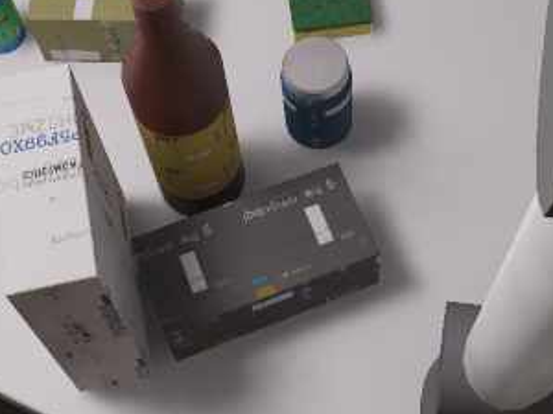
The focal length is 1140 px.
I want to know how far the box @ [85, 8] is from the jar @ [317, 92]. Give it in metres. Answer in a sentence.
I'd say 0.235 m.
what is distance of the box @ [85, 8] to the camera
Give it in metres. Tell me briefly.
About 1.018 m from the camera.
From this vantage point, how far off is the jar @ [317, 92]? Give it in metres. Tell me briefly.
About 0.934 m from the camera.
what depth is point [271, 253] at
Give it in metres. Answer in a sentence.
I'd say 0.916 m.
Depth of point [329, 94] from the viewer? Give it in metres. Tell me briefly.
Approximately 0.939 m.
